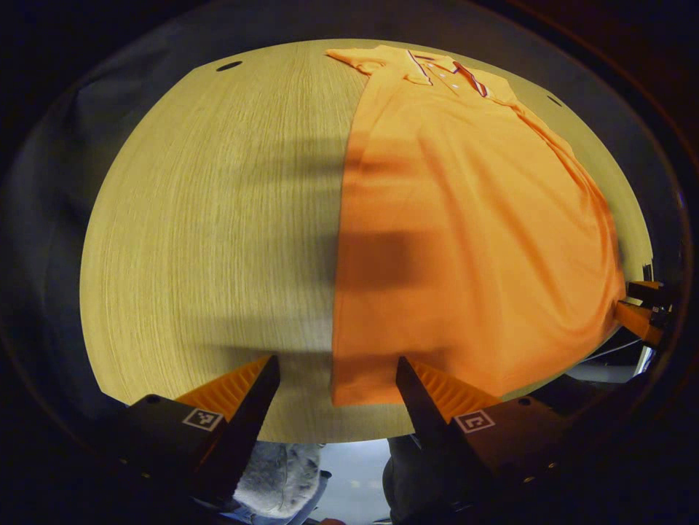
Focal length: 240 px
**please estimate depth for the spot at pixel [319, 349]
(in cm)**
14.4cm.

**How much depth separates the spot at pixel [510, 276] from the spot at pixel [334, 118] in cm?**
3.5cm.

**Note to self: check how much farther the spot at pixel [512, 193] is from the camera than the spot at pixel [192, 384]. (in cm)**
4.2cm.

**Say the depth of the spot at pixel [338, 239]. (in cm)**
16.1cm.

